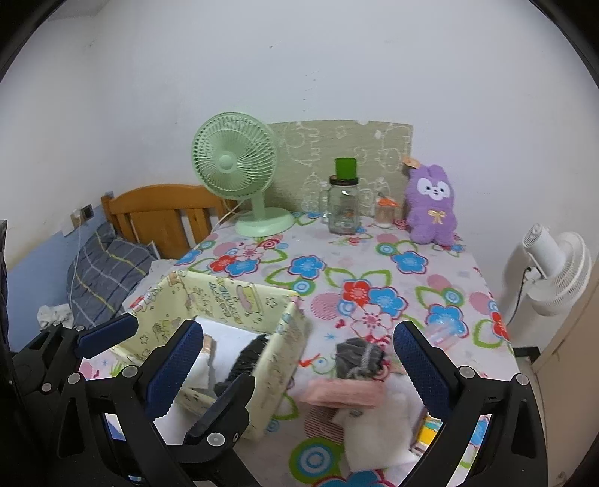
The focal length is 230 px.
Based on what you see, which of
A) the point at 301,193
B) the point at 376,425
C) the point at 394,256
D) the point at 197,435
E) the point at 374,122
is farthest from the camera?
the point at 301,193

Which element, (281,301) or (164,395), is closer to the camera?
(164,395)

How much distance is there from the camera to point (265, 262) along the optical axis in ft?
1.611

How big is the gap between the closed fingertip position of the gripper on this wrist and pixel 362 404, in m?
0.143

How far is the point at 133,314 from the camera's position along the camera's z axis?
9.18 inches

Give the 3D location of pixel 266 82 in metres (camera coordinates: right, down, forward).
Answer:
(-0.092, -0.509, 0.531)

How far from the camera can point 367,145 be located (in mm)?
563

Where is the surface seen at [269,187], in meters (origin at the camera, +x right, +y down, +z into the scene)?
(-0.090, -0.223, 0.716)

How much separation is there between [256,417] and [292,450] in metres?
0.071

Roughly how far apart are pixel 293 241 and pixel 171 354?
488 millimetres

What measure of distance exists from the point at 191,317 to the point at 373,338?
279mm

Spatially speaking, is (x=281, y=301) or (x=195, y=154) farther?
(x=195, y=154)

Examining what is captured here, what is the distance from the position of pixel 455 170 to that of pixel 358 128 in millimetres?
303

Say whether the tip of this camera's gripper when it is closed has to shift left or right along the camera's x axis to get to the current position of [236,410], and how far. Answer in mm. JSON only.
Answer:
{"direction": "left", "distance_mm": 29}

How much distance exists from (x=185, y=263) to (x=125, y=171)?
0.808m

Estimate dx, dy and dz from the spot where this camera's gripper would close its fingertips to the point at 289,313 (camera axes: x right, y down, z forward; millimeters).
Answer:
(-9, 21, 99)

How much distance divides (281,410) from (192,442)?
0.192 metres

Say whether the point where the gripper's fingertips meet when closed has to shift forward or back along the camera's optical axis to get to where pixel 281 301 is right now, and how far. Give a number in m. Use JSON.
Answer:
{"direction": "forward", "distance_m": 0.133}

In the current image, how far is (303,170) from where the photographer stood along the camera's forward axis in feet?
2.152

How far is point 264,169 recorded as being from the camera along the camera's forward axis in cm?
47.9

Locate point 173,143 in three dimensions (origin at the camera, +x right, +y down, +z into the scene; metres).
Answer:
(-0.476, -0.435, 0.712)

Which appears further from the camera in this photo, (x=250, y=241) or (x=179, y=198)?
(x=179, y=198)

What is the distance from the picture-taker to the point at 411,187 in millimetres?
516

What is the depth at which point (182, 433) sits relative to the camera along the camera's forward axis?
18.5cm

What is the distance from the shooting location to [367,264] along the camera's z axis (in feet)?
1.496

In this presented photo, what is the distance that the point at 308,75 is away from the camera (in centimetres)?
49.3

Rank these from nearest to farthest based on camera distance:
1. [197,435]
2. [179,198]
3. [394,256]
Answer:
[197,435] < [394,256] < [179,198]
